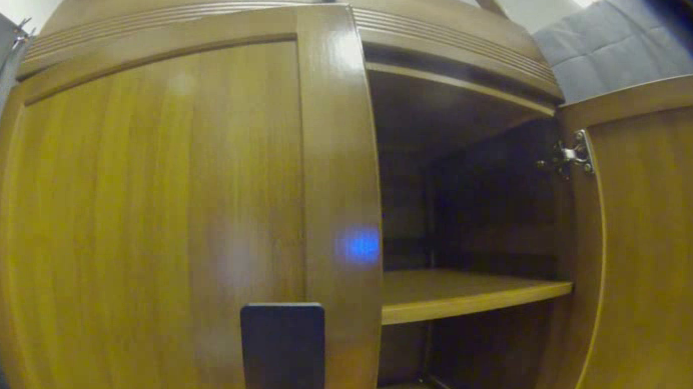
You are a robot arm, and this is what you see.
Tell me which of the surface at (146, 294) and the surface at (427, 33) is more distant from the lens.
The surface at (427, 33)
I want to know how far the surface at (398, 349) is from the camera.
24.4in
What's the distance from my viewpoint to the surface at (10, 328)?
4.2in
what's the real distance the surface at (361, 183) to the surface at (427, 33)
8.7in
